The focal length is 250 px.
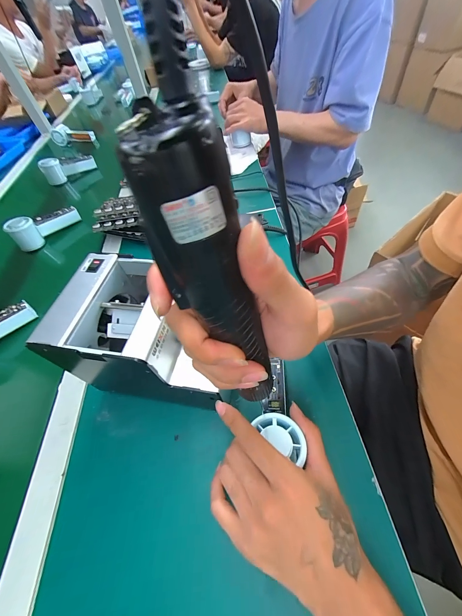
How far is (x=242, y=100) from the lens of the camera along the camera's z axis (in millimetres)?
656

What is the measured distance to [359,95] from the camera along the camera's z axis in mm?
557

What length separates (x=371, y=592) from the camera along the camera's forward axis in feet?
0.57

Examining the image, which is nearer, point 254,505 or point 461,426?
point 254,505

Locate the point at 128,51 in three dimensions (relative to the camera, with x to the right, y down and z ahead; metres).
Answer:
(-0.561, -1.409, 1.367)

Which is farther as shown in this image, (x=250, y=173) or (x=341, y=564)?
(x=250, y=173)

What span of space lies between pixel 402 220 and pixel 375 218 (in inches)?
9.37

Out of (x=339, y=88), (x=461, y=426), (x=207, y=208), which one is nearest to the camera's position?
(x=207, y=208)

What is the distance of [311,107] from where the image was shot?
2.100 feet

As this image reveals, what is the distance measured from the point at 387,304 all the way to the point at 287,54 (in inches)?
29.19

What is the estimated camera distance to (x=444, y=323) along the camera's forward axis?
290 mm

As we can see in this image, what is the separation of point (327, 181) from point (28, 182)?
1043mm

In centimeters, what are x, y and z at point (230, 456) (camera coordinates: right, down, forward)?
(0.0, 13.6, 22.9)

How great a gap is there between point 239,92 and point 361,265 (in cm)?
194.4

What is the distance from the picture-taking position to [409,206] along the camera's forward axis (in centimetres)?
209.8

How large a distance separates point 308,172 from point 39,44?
6.589 feet

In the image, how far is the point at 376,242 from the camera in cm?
223.8

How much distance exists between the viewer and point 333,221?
960 mm

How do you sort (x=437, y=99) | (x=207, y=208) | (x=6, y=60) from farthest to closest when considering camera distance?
(x=437, y=99), (x=6, y=60), (x=207, y=208)

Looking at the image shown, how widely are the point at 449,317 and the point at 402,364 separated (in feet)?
0.80

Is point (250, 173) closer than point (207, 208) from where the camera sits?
No

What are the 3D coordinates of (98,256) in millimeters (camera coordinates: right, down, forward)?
(-154, -60, 290)

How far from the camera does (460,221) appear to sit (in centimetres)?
24.4
